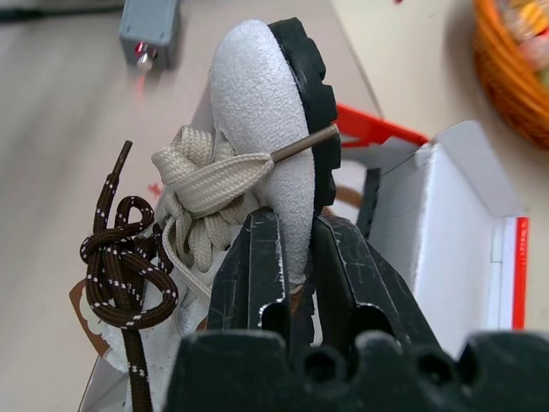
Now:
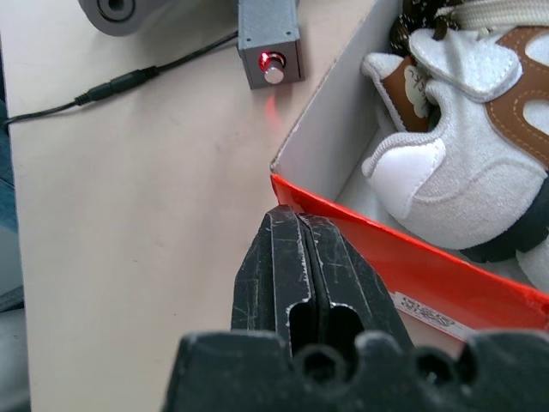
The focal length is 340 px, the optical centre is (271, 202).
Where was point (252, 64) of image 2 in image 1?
[129, 48]
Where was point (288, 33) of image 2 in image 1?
[162, 34]
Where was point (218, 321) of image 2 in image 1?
[64, 240]
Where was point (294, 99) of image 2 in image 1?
[160, 84]
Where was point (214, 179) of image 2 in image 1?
[80, 133]
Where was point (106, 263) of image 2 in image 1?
out of view
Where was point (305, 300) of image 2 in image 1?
on the gripper
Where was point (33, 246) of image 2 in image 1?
out of view
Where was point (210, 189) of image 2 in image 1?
[75, 141]
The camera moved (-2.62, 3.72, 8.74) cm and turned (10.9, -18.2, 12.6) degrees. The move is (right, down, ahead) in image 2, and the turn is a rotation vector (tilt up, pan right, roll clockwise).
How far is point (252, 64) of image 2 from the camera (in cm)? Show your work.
In image 1: (129, 48)
Lens distortion: small
Without the rotation = (129, 48) rotated by (-10.9, 18.2, -12.6) degrees = (229, 148)
Parallax in y = 148 − 64 = 84 px
Pixels from centre = 148 − 202 = -54 px
Depth = (focal length × move down − pixels from centre × move ahead) ÷ parallax = (340 × 3.72 − (-54) × 8.74) ÷ 84 = (1264.8 − (-471.96)) ÷ 84 = 1736.76 ÷ 84 = 20.7 cm
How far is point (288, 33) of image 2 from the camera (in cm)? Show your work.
In image 1: (162, 34)
Lens distortion: small
Without the rotation = (162, 34) rotated by (-10.9, 18.2, -12.6) degrees = (253, 128)
Parallax in y = 128 − 33 = 95 px
Pixels from centre = 128 − 202 = -74 px
Depth = (focal length × move down − pixels from centre × move ahead) ÷ parallax = (340 × 3.72 − (-74) × 8.74) ÷ 95 = (1264.8 − (-646.76)) ÷ 95 = 1911.56 ÷ 95 = 20.1 cm
